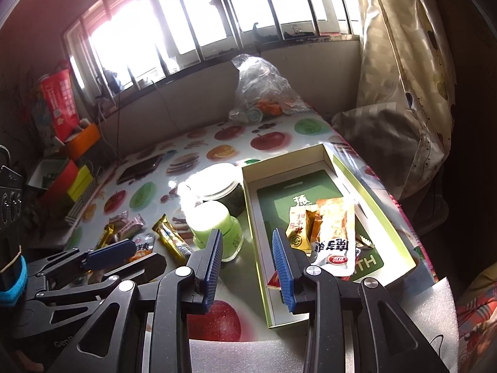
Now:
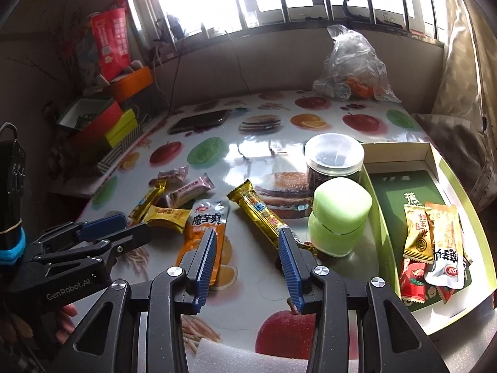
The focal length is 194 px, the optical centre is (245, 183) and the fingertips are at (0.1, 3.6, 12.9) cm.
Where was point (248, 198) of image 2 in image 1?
[161, 228]
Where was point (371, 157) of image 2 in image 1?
[260, 173]
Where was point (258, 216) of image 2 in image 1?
[166, 240]
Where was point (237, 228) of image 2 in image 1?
[160, 251]
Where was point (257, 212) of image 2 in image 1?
[166, 237]
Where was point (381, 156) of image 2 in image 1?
[272, 170]
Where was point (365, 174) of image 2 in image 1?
[243, 192]
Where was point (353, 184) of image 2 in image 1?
[216, 204]
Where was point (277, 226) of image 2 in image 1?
[177, 244]
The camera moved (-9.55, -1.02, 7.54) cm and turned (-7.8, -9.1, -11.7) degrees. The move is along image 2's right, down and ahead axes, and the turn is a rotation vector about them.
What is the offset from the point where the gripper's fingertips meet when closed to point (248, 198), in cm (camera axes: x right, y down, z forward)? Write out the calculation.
Same point in image 1: (161, 228)
Lens distortion: too large to triangulate
Depth by eye ~ 22.7 cm
Right of the camera = (x - centre x) * depth / focal length = (248 - 245) * 22.7 / 194 = 0.4 cm
Down from the camera = (y - centre y) * depth / focal length = (198 - 183) * 22.7 / 194 = 1.8 cm
Offset = (right, down, depth) - fingertips = (0.4, 1.8, 22.7) - (0.1, 3.6, 12.9) = (0.3, -1.8, 9.8) cm
If I closed now, would that point be between the fingertips? no
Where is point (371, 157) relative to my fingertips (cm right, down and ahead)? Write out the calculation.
Same point in image 1: (260, 173)
Lens distortion: too large to triangulate
Depth by eye ~ 23.5 cm
Right of the camera ~ 18.2 cm
Down from the camera ~ -3.8 cm
Offset = (right, down, depth) - fingertips = (18.2, -3.8, 23.5) - (0.1, 3.6, 12.9) = (18.1, -7.4, 10.6) cm
If I closed now, would that point be between the fingertips? no
